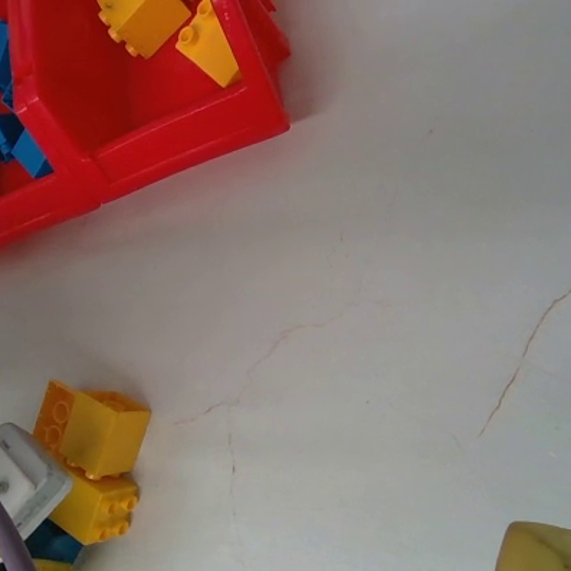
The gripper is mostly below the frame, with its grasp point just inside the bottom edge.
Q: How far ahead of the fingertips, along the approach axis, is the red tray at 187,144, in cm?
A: 23.4
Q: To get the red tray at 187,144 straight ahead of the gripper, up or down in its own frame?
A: up
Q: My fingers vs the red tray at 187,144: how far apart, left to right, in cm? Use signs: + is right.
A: -1.6
